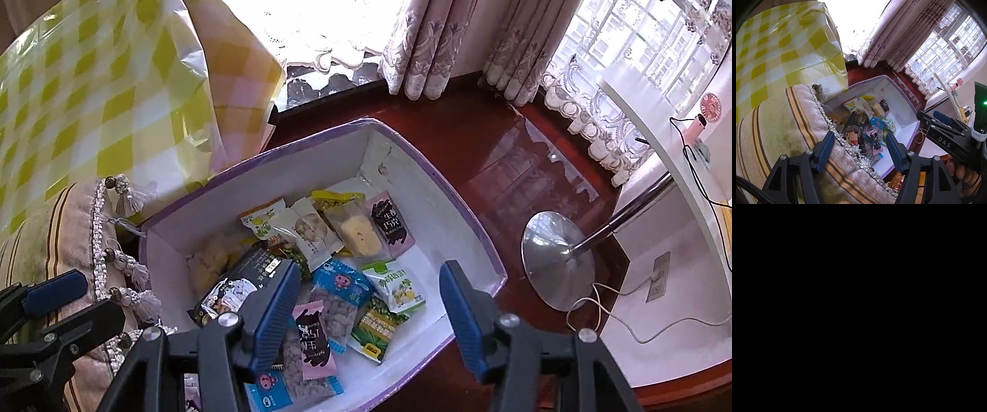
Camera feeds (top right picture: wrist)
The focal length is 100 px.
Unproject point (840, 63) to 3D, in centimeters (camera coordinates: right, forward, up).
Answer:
(-5.5, 24.5, 12.3)

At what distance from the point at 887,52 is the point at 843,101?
1.266 metres

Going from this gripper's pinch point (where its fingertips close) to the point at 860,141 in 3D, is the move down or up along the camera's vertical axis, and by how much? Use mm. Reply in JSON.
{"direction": "down", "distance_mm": 66}

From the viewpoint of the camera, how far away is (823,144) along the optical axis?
0.273ft

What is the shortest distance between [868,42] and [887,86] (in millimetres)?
788

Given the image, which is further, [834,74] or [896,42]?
[896,42]

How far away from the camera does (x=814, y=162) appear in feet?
0.208

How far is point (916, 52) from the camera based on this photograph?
1.179 meters

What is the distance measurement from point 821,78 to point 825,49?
10.3 centimetres

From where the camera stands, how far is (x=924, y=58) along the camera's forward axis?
45.50 inches

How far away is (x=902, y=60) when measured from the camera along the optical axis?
1283mm

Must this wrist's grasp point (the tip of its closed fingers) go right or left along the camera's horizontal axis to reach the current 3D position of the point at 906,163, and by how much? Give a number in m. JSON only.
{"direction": "right", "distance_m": 0.038}

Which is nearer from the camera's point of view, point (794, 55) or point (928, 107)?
point (794, 55)

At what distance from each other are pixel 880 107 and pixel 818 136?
317 mm

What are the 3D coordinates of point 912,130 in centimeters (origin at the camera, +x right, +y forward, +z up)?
(22.7, 37.0, -9.8)

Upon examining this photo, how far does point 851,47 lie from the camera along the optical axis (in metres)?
0.977

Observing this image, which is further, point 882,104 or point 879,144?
point 882,104

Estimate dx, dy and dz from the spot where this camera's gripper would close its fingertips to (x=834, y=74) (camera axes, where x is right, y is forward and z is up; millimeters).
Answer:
(-65, 104, 120)

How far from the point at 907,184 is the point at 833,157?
0.077 metres

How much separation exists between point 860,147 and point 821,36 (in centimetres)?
35.7

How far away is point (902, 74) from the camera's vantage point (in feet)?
5.244

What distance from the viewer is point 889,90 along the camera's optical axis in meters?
0.404

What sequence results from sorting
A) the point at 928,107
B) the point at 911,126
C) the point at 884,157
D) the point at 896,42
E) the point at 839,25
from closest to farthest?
the point at 884,157 → the point at 911,126 → the point at 839,25 → the point at 896,42 → the point at 928,107

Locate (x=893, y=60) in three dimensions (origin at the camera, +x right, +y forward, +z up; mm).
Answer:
(545, 1399, 775)

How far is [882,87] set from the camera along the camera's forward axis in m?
0.420

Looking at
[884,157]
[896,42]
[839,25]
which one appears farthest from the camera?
[896,42]

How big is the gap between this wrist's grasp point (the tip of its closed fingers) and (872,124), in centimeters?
21.5
